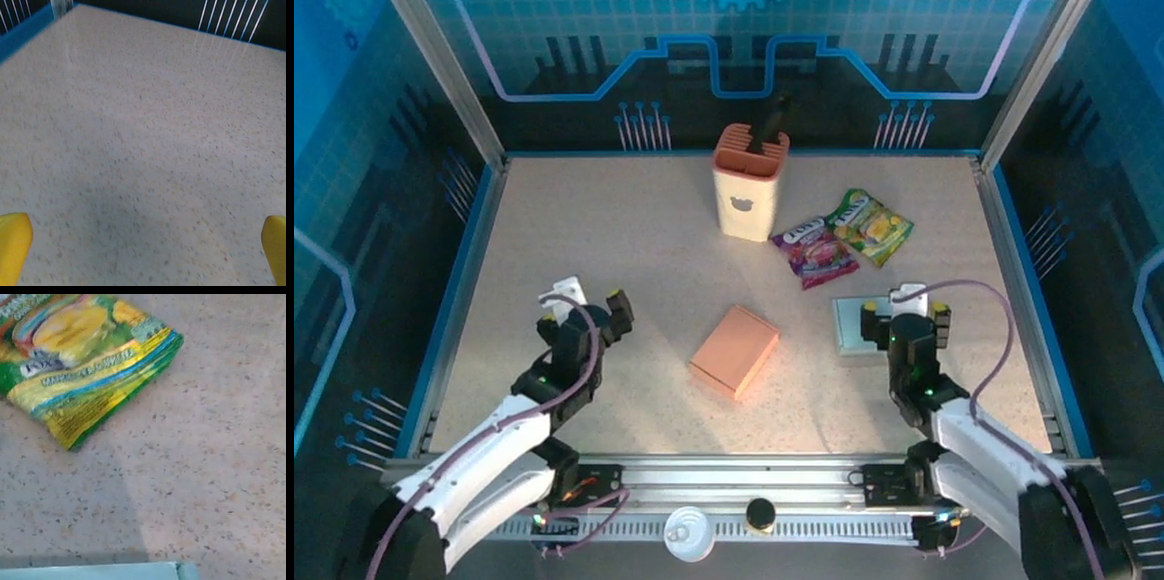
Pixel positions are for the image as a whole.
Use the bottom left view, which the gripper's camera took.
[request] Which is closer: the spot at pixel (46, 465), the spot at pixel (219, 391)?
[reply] spot at pixel (46, 465)
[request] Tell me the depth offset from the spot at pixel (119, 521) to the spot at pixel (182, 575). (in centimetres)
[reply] -6.1
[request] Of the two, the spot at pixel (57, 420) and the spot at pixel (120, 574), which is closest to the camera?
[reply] spot at pixel (120, 574)
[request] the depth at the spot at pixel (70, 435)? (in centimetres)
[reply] 24.3
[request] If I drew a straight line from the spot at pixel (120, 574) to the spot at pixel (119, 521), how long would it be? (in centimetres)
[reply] 6.7
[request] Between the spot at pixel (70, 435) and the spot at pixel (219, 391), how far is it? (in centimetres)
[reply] 13.3
